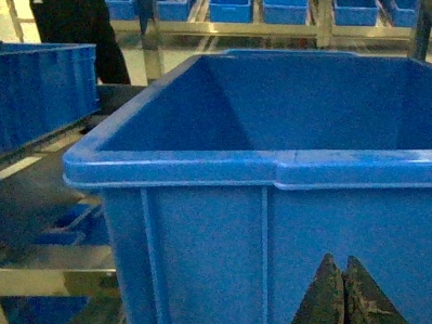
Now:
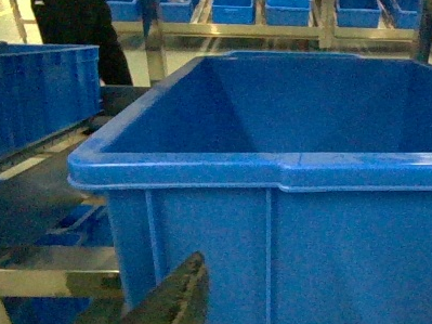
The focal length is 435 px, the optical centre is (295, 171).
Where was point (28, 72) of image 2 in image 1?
[24, 70]
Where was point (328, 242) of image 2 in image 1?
[324, 239]
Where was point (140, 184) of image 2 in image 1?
[135, 183]
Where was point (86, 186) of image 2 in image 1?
[81, 185]
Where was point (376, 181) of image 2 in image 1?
[372, 178]
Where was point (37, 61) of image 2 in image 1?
[33, 60]
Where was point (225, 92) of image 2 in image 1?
[222, 91]
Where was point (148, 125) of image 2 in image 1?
[144, 123]
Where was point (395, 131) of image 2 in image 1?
[393, 129]
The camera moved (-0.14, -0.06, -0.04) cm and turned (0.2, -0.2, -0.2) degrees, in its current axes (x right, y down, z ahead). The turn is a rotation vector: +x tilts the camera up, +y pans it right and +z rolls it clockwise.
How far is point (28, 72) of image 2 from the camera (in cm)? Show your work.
Match in image 1: (24, 70)
Lens distortion: small
Without the rotation = (24, 70) rotated by (-0.2, 0.2, 0.2) degrees = (27, 71)
Parallax in x = 27 - 28 = -1 px, too small to triangulate
Estimated depth: about 75.0 cm
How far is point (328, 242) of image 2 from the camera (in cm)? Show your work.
Match in image 1: (324, 239)
Lens distortion: small
Without the rotation = (324, 239) rotated by (-0.2, 0.2, 0.2) degrees = (325, 241)
Parallax in x = 325 - 328 = -3 px, too small to triangulate
Estimated depth: about 26.0 cm
